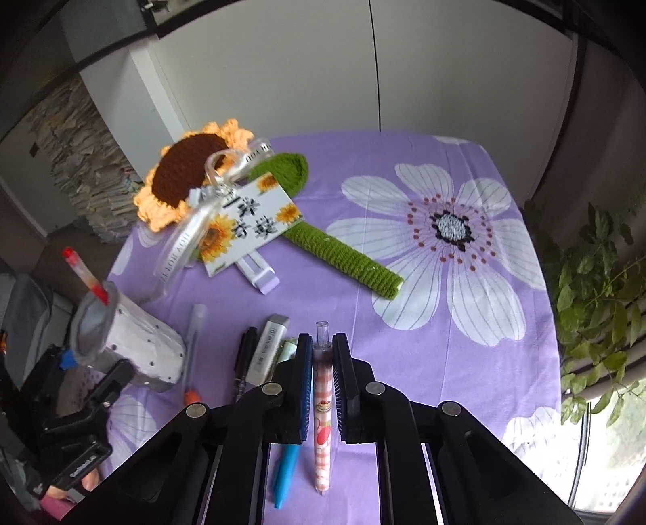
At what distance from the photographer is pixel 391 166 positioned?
30.6 centimetres

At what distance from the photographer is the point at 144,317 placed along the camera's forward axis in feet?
0.55

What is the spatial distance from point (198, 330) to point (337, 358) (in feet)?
0.58

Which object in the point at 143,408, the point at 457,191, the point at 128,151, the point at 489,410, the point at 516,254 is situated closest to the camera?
the point at 489,410

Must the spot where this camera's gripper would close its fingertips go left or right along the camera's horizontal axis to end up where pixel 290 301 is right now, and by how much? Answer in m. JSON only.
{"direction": "left", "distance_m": 0.029}

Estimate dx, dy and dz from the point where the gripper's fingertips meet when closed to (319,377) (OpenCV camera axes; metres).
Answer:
(-0.002, 0.015, -0.011)

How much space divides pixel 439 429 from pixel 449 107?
65.1cm

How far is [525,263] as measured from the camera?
0.20 metres

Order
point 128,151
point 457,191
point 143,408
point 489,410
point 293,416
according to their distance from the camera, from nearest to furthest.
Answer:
point 293,416 < point 489,410 < point 143,408 < point 457,191 < point 128,151

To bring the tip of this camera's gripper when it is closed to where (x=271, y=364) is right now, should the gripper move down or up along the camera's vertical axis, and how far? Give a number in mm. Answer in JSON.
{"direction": "down", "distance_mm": 35}

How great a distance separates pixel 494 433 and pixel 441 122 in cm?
63.8

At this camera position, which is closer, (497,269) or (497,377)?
(497,377)

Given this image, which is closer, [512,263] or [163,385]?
[163,385]

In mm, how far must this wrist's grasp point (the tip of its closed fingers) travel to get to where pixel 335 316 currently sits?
84

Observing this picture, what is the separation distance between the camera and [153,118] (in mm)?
455

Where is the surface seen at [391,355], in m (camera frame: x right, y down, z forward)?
(0.056, 0.064, 0.187)

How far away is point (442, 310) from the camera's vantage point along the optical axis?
0.650 ft

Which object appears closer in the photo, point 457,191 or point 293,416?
point 293,416

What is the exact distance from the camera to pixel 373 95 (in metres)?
0.46

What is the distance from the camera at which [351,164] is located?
0.32 meters

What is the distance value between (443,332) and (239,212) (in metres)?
0.23

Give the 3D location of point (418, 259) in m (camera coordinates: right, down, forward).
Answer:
(0.094, -0.016, 0.228)

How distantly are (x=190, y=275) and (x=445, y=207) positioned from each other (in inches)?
11.96

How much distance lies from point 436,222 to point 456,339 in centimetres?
12.8

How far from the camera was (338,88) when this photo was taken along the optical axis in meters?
0.46

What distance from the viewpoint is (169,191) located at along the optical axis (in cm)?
27.6

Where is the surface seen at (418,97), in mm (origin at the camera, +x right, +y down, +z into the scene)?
(226, -417, 439)
